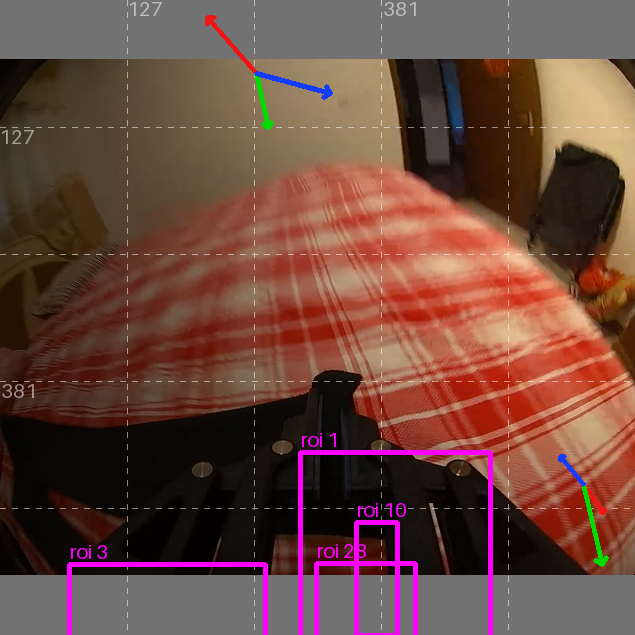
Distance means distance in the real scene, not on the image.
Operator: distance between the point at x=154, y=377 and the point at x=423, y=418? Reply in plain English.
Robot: The point at x=154, y=377 and the point at x=423, y=418 sit about 0.330 meters from each other.
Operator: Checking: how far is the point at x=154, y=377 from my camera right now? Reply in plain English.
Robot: By my estimate, the point at x=154, y=377 is 0.297 meters from the camera.
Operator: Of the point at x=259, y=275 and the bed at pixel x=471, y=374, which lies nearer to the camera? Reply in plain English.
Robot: Of the point at x=259, y=275 and the bed at pixel x=471, y=374, the camera is closer to the bed at pixel x=471, y=374.
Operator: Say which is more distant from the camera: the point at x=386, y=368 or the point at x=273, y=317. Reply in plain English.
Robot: Of the point at x=386, y=368 and the point at x=273, y=317, the one sitting further away is the point at x=273, y=317.
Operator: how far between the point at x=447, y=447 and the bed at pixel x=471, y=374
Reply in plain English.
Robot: Taking depth into account, the point at x=447, y=447 and the bed at pixel x=471, y=374 are 0.080 meters apart.
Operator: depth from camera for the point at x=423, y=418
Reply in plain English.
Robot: In this image, the depth of the point at x=423, y=418 is roughly 0.190 meters.
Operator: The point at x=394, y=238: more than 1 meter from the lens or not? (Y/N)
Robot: N
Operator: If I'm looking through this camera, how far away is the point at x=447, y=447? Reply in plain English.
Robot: The depth of the point at x=447, y=447 is 0.164 meters.
